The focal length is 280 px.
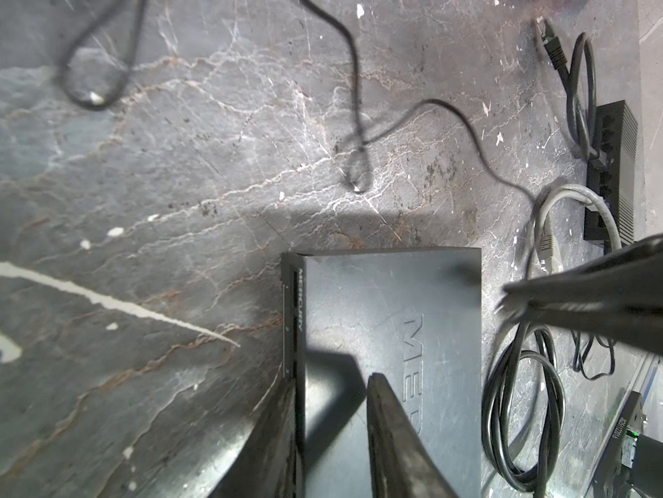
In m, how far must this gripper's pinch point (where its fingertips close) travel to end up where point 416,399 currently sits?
0.037

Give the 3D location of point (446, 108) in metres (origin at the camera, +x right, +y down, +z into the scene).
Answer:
(0.068, -0.078, 0.162)

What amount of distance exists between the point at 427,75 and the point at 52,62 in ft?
0.516

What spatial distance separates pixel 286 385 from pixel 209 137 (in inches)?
3.13

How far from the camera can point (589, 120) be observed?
0.293m

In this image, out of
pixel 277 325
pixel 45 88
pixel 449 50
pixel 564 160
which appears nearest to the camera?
pixel 45 88

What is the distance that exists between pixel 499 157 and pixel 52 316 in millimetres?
244

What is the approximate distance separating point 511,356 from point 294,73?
21.1 centimetres

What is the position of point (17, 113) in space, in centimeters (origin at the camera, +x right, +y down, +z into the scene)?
(-7.8, -3.1, 6.8)

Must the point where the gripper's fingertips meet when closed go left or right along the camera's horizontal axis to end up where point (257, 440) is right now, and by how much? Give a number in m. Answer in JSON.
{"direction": "left", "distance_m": 0.018}

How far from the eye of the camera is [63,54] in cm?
7.2

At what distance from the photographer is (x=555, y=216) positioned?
0.256 m

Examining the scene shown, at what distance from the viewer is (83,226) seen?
0.076 m

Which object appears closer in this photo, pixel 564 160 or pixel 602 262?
pixel 602 262

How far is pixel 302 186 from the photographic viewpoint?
0.112 metres

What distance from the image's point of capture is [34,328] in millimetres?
72

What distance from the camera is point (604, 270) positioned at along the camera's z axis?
0.108m

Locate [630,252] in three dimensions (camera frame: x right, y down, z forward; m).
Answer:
(0.122, 0.001, 0.114)

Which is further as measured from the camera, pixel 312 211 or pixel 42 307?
pixel 312 211

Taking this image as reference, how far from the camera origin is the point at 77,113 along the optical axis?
0.242 feet

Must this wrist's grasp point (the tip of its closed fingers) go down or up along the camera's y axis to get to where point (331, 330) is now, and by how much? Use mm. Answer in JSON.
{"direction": "up", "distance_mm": 23}

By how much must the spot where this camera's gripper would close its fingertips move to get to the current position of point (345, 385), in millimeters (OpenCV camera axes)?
(5, -6, -4)

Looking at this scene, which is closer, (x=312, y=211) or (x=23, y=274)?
(x=23, y=274)

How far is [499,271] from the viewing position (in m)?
0.202

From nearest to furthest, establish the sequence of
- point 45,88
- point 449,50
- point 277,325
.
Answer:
1. point 45,88
2. point 277,325
3. point 449,50

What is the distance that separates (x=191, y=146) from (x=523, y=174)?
238 mm

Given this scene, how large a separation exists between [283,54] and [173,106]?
0.151ft
